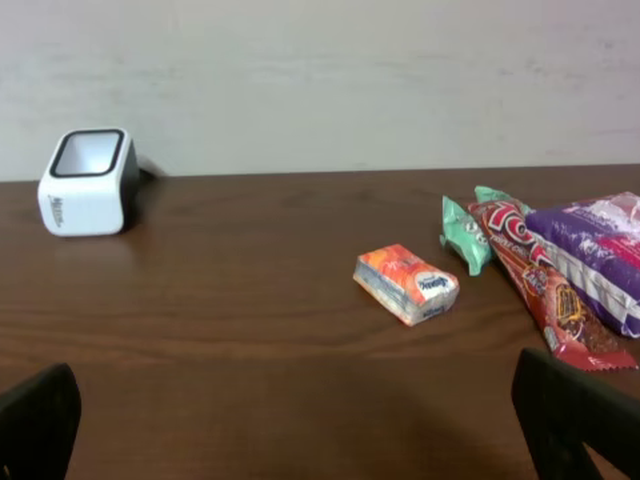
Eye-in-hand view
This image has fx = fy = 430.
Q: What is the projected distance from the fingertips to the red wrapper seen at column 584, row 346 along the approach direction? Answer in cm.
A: 17.8
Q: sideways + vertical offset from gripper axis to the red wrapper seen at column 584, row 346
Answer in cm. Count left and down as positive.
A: (-21.4, 12.7)
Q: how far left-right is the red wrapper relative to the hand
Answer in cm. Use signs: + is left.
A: -21.4
